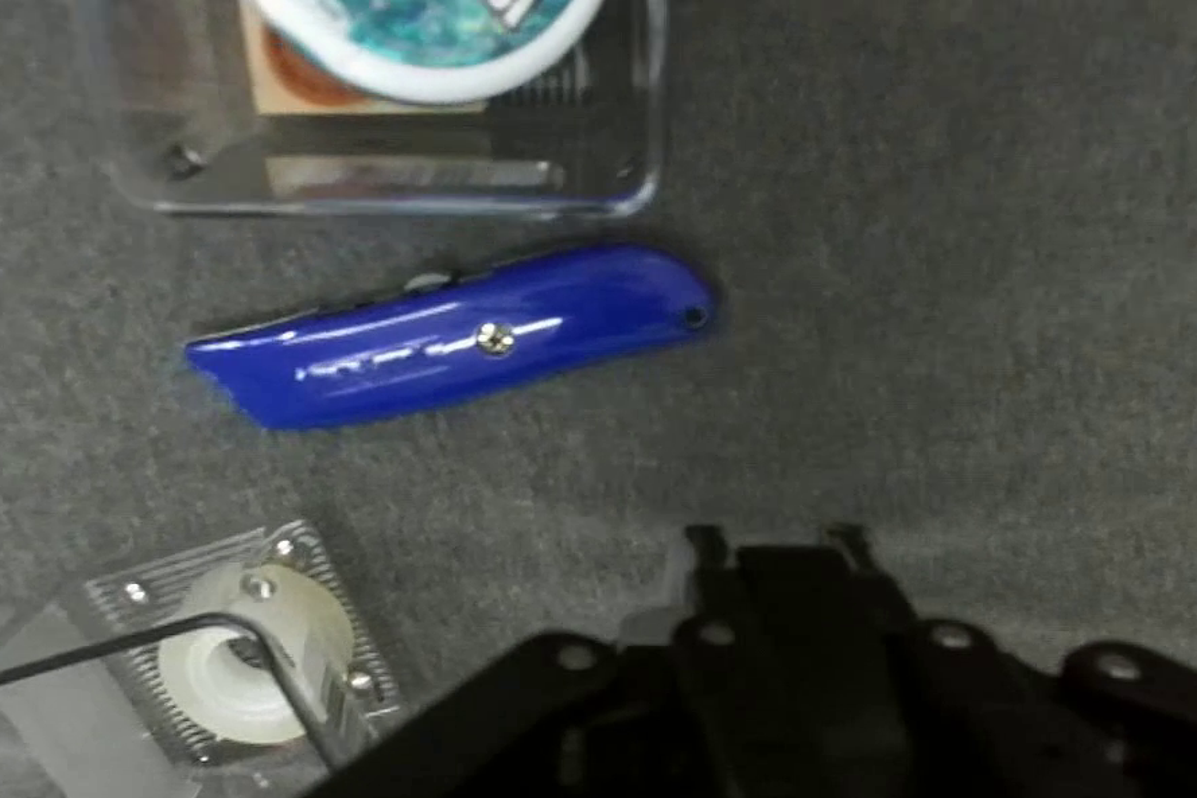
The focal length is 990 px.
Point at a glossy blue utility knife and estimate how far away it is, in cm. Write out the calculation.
Position in the image: (457, 335)
Edge pixels: (228, 395), (703, 279)
Apparent size = √((703 − 228)² + (395 − 279)²) = 489 px
Real size ≈ 13.3 cm
Depth = focal length × real size ÷ apparent size = 990 × 13.3 ÷ 489 = 26.9 cm
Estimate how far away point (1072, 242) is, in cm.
26.3
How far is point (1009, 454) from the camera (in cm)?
29.2
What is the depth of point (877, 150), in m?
0.252
